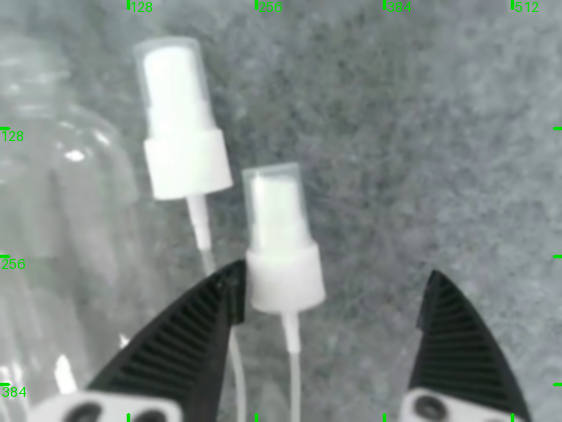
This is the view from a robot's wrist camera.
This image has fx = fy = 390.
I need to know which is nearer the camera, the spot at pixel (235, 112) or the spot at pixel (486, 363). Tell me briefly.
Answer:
Going with the spot at pixel (486, 363).
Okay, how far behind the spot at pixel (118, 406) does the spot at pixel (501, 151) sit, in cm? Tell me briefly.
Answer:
Looks like 6.0 centimetres.
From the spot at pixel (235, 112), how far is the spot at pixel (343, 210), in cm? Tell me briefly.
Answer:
4.9 centimetres
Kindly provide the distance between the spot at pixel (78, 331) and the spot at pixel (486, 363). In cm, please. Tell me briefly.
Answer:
The distance is about 13.1 centimetres.
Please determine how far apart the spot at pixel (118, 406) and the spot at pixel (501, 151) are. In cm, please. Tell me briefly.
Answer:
Best guess: 13.1 centimetres.
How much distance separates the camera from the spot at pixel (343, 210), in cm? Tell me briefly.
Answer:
It's roughly 13.6 centimetres from the lens.
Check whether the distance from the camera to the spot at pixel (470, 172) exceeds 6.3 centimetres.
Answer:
Yep
